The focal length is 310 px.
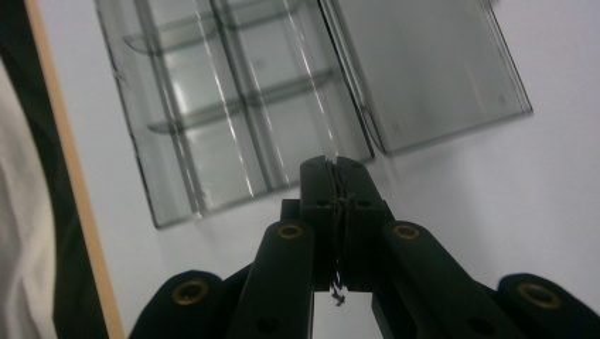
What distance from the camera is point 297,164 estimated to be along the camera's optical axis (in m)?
0.21

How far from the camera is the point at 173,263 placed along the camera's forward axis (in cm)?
20.4

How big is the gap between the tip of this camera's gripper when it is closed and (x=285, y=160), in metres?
0.10

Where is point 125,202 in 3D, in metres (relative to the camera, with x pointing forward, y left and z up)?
(0.208, 0.118, -0.023)

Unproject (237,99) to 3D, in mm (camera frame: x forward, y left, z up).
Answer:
(211, 43, 48)

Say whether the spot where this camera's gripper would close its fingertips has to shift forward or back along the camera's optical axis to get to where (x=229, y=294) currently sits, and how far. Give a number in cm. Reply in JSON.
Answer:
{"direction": "back", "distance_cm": 5.2}

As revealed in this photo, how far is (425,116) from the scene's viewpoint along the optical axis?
0.693 feet

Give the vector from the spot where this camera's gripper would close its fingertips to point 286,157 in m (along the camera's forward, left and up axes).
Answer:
(0.095, 0.017, 0.014)

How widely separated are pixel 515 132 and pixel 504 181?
36mm

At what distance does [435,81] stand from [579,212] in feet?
0.43

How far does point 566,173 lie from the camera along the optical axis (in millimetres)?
208

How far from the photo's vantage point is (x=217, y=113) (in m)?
0.21

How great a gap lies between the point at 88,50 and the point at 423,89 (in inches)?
9.38

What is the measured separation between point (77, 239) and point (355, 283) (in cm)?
25.4

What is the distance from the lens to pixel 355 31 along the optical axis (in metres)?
0.22

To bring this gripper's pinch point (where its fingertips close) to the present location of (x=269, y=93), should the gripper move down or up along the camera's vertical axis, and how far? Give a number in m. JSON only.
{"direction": "up", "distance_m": 0.058}

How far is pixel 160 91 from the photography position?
0.21m

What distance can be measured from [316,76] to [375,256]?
0.16 metres

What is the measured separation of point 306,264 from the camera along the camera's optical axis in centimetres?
6.1

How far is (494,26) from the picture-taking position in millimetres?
217

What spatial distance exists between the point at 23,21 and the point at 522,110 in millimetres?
391

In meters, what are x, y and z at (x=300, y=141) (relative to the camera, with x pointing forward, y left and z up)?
(0.209, -0.001, 0.018)
